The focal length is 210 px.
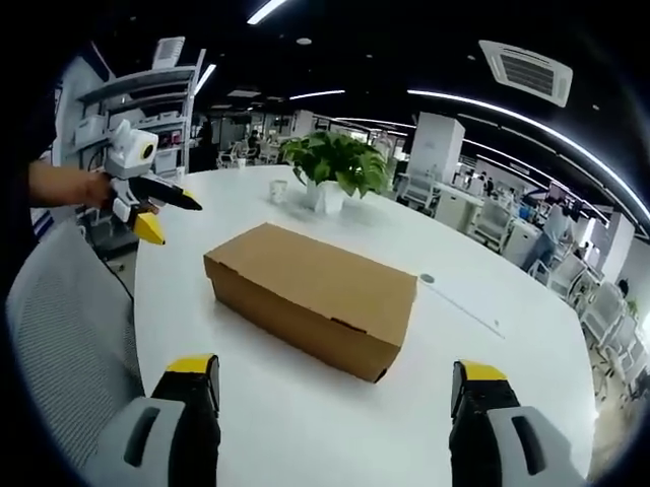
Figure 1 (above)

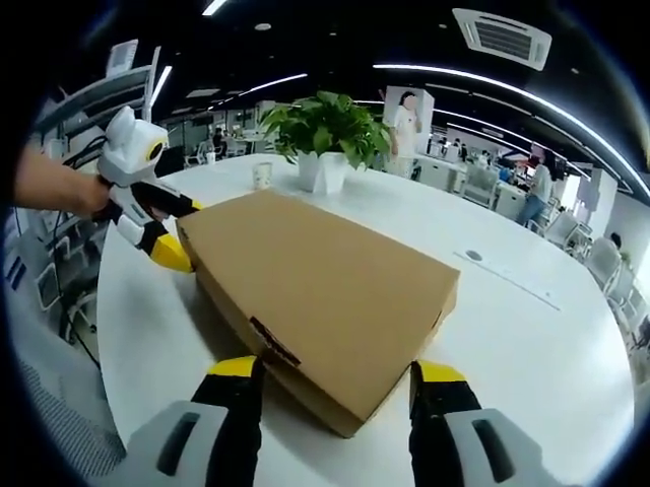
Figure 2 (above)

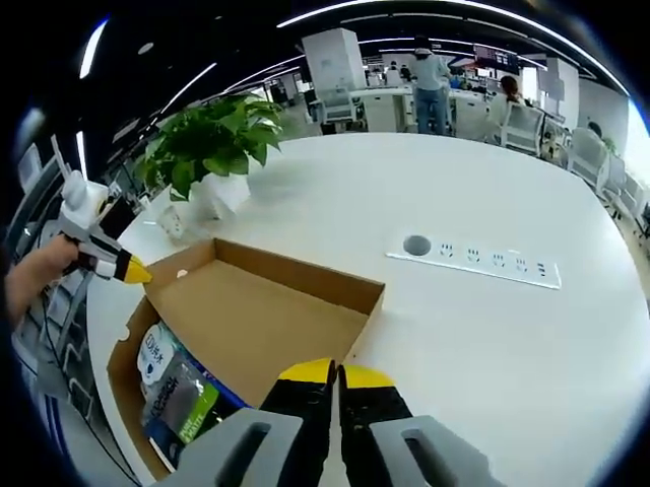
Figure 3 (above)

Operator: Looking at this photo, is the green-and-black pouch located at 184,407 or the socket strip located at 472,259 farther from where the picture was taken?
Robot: The socket strip lies farther out.
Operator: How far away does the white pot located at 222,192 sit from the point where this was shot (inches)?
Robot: I'd say 17.4 in.
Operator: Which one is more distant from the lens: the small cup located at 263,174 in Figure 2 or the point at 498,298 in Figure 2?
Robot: The small cup located at 263,174 in Figure 2 is the farther one.
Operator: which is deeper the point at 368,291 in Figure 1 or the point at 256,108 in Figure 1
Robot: I think the point at 256,108 in Figure 1.
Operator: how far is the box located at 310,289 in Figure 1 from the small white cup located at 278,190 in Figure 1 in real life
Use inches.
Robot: Estimated: 24.9 in.
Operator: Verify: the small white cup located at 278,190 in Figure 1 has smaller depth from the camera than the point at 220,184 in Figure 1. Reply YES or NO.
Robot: YES.
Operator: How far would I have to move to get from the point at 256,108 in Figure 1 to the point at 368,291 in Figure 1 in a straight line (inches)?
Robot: Looks like 291.1 in.
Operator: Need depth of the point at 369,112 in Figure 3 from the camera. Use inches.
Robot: It's about 91.4 in away.
